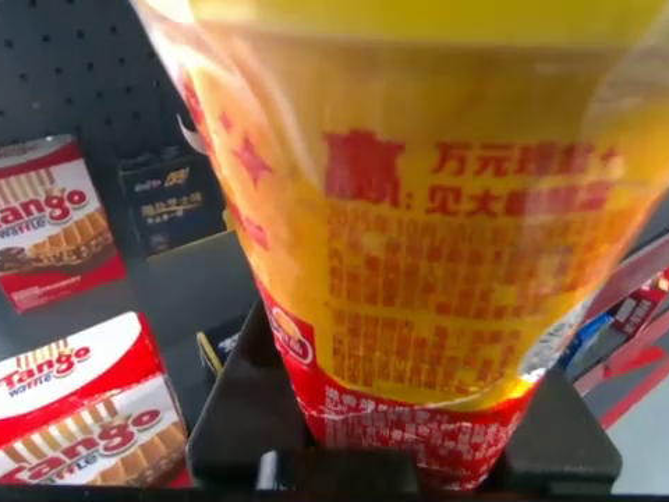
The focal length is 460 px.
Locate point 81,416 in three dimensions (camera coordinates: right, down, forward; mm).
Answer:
(-119, 78, 218)

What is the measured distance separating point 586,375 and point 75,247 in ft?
2.984

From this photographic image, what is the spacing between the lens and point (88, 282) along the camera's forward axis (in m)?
0.424

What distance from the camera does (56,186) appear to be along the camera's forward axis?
1.202ft

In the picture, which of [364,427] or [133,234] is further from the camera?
[133,234]

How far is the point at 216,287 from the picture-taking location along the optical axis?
1.539 feet

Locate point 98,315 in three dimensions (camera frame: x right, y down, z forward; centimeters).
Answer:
(-21.9, 6.1, 43.2)

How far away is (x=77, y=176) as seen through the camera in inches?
14.76

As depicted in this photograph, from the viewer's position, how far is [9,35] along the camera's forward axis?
1.102 feet

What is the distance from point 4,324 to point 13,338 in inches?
0.61

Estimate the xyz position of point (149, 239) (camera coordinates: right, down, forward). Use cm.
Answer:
(-17.7, -1.1, 45.0)

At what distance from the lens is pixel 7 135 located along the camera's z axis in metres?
0.364

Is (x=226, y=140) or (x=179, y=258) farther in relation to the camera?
(x=179, y=258)

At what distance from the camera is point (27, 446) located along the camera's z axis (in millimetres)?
207

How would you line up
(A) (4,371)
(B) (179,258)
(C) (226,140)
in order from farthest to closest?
(B) (179,258) → (A) (4,371) → (C) (226,140)

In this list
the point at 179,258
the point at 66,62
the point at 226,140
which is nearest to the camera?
the point at 226,140

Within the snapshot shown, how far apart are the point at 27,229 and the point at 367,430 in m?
0.388

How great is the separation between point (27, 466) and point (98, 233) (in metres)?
0.231

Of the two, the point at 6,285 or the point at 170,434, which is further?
the point at 6,285

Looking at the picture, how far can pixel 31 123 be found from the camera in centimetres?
37.0

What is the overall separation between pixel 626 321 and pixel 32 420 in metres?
1.044

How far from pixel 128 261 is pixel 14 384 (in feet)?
0.822

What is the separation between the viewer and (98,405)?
0.220 m
